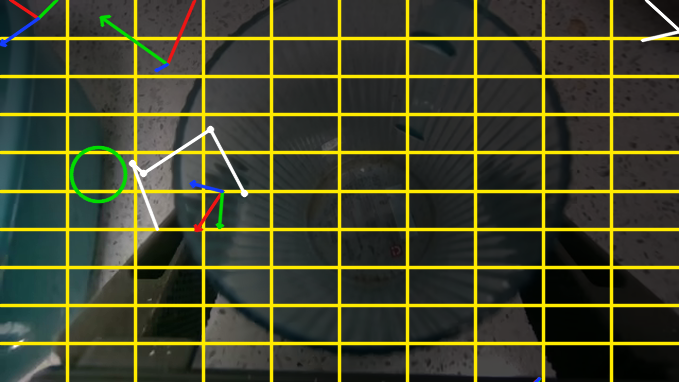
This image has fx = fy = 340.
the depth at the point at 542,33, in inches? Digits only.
7.3
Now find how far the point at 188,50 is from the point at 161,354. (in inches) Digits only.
7.9
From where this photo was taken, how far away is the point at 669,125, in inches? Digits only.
6.5
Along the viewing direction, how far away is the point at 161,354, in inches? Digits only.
2.4
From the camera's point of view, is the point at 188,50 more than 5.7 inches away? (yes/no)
yes
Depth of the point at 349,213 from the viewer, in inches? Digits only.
6.3
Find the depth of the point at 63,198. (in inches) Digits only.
5.8
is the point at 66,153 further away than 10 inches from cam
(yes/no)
no
